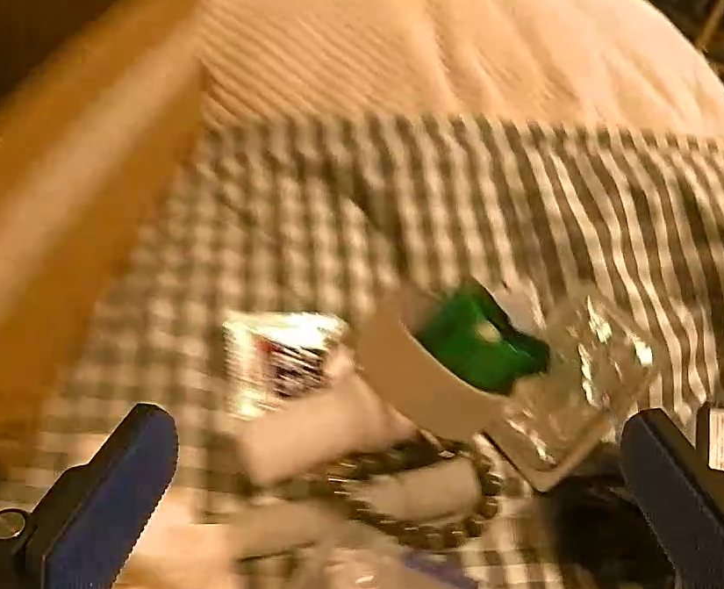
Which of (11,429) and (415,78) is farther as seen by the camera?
(415,78)

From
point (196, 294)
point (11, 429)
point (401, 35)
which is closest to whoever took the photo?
point (11, 429)

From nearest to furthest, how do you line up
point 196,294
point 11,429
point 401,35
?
point 11,429, point 196,294, point 401,35

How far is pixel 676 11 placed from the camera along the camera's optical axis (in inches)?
65.88

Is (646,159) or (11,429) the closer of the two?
(11,429)

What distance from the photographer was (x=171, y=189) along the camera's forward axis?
32.6 cm

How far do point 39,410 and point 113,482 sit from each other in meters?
0.20

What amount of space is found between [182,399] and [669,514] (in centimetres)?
23.3

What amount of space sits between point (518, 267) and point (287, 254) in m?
0.13

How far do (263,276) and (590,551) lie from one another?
8.95 inches

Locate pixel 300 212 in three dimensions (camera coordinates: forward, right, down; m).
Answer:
(0.321, -0.037, -0.049)

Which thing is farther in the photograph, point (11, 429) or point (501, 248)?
point (501, 248)

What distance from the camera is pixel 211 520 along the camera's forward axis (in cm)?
22.3

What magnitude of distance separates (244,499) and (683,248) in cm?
29.1

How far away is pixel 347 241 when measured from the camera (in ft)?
1.04

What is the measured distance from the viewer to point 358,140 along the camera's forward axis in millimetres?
338

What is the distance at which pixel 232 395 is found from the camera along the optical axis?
269 millimetres

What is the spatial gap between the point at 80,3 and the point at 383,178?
23.1 centimetres

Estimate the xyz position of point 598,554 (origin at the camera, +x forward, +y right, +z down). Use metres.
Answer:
(0.222, 0.111, 0.128)

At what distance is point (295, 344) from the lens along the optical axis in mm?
288

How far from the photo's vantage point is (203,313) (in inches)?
11.37

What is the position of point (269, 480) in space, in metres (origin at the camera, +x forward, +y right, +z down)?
(0.235, -0.043, 0.085)

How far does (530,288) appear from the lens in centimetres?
30.0
